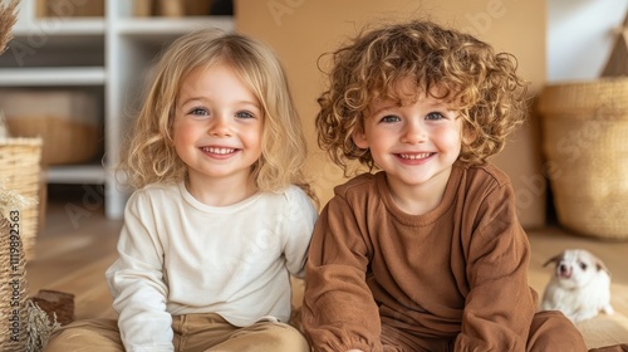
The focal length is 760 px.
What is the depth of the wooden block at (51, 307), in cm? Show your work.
Edge pixels: (31, 299), (74, 299)
Real size ≈ 7.3 cm
Apparent size = 74 − 31 = 43 px
Distance = focal length × real size / apparent size = 760 × 7.3 / 43 = 129.0 cm
